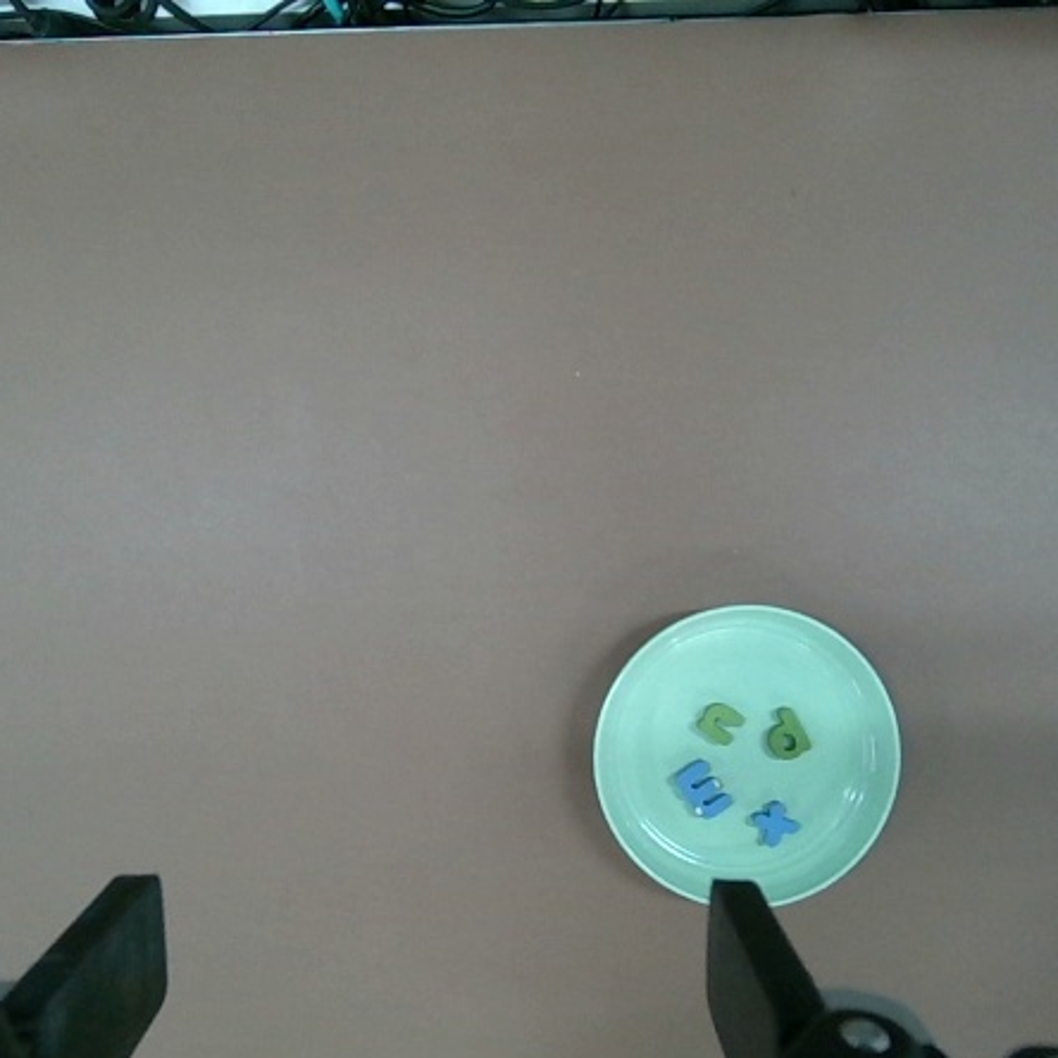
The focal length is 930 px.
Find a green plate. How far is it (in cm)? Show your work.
Pixel: (758, 661)
Edge pixels: (594, 745), (898, 762)
Apparent size = sqrt((898 - 594)**2 + (762 - 745)**2) = 304 px
Physical size ~ 19.9 cm
Distance from the camera = focal length * physical size / apparent size = 930 * 19.9 / 304 = 60.9 cm
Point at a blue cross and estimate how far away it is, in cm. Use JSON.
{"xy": [768, 820], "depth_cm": 61.6}
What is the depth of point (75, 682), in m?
0.632
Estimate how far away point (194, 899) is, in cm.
63.5
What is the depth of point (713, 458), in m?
0.622
